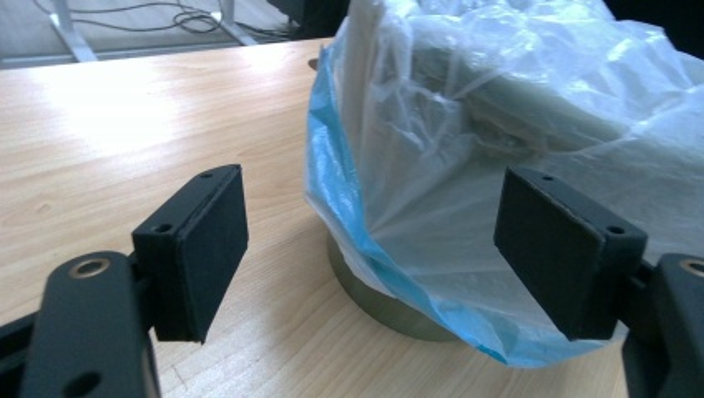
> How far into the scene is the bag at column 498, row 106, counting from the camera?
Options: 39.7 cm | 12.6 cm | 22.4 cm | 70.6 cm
12.6 cm
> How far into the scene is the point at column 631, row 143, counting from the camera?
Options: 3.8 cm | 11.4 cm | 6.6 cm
11.4 cm
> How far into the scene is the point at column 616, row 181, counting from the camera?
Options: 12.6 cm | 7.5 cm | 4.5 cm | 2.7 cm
12.6 cm
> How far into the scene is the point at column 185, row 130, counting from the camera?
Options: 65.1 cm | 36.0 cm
36.0 cm
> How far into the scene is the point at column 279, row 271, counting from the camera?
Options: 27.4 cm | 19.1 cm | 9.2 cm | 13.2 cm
27.4 cm
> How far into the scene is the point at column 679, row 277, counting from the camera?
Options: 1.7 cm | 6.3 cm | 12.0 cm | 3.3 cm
6.3 cm
